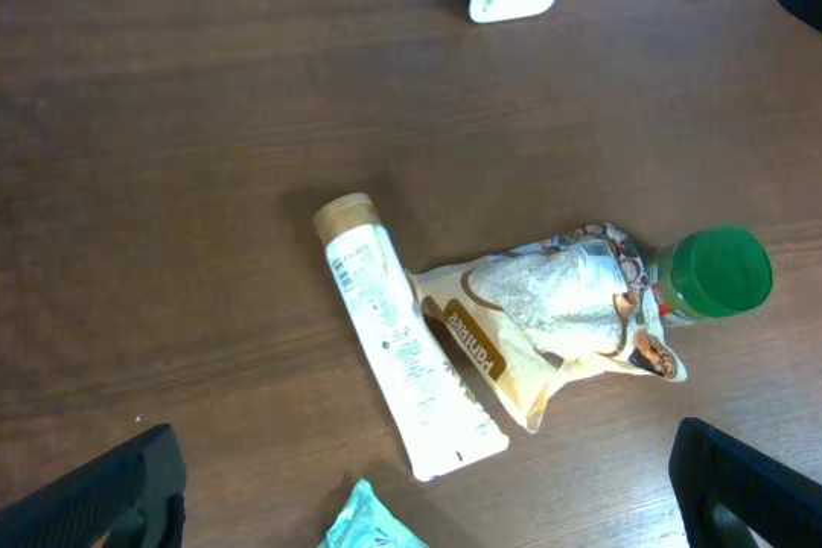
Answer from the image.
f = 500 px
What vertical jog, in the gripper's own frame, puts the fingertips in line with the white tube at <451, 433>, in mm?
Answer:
172mm down
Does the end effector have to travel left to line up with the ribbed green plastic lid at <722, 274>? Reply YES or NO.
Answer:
NO
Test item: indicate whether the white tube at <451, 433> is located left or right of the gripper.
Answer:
right
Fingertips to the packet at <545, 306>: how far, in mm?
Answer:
approximately 304mm
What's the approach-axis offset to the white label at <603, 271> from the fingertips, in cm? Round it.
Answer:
approximately 29cm
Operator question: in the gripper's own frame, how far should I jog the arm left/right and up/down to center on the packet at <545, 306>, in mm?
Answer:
90mm right; 120mm down
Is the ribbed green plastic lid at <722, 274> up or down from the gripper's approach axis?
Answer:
down
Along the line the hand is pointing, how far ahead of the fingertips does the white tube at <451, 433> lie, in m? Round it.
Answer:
approximately 0.18m
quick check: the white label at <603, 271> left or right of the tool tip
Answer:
right
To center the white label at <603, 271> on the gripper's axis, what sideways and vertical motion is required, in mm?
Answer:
139mm right; 100mm down
